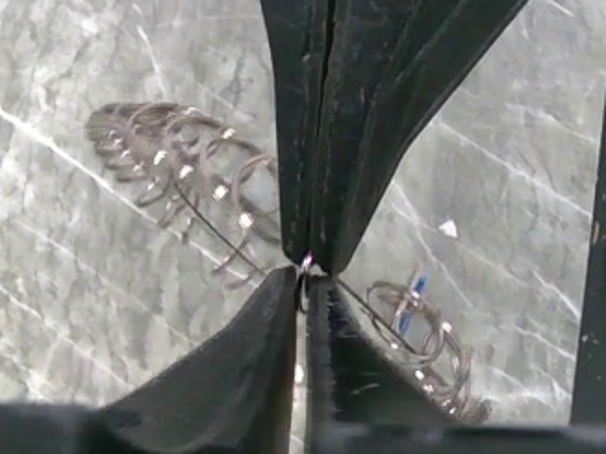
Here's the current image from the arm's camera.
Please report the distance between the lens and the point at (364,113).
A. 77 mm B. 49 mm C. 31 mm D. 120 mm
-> D
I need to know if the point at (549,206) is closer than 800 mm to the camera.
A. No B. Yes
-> B
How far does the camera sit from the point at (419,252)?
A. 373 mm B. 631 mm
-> A
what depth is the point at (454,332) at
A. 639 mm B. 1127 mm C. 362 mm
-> C
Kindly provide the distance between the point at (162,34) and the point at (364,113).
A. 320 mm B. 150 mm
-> A
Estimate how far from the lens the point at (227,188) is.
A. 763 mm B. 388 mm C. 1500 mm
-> B
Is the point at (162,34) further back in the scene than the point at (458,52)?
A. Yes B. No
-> A
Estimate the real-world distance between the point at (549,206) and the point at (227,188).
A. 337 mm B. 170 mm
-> B
